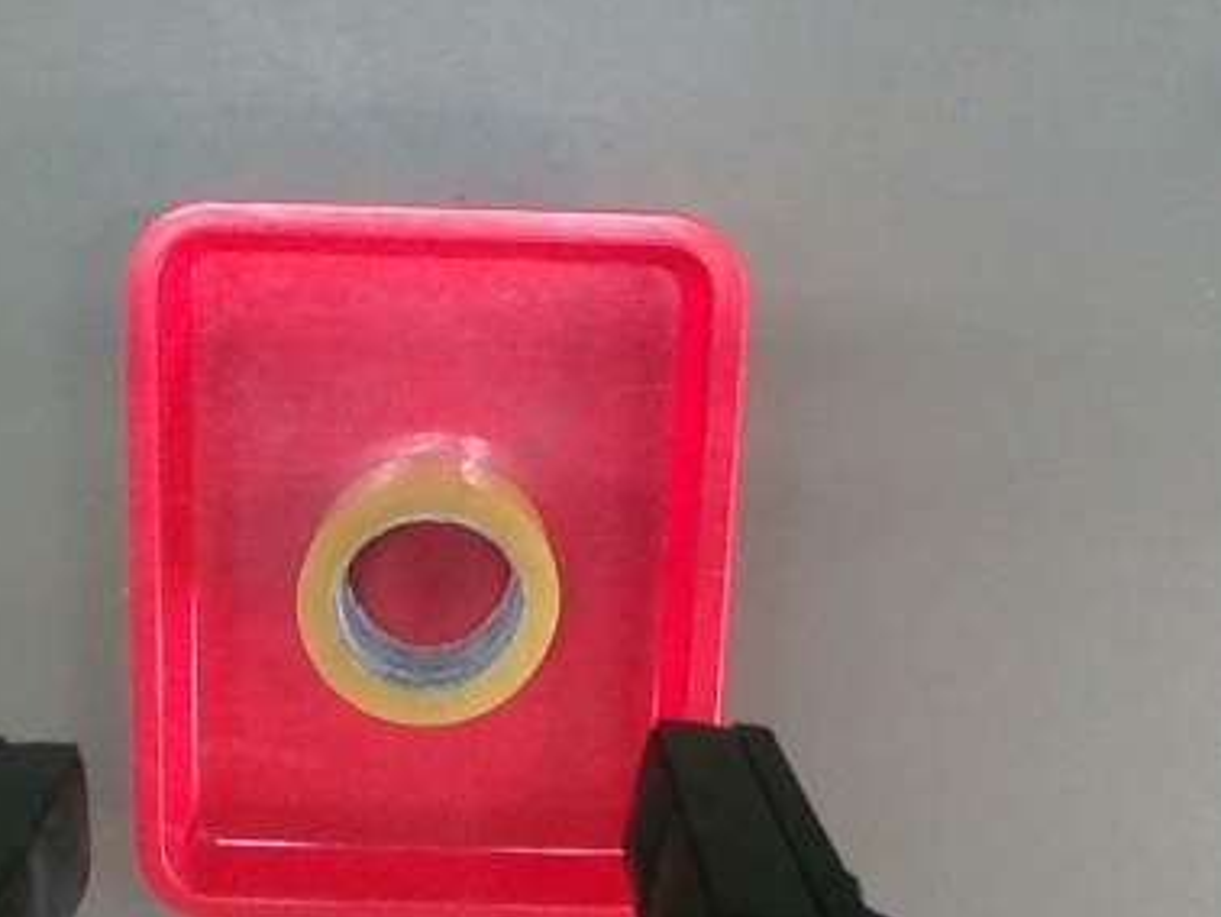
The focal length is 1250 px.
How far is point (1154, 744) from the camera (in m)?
0.594
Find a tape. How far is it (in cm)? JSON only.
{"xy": [398, 679], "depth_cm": 55.1}
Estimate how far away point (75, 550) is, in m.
0.583
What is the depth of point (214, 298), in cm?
56.4
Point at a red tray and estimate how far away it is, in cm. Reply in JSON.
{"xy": [550, 353], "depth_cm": 56.8}
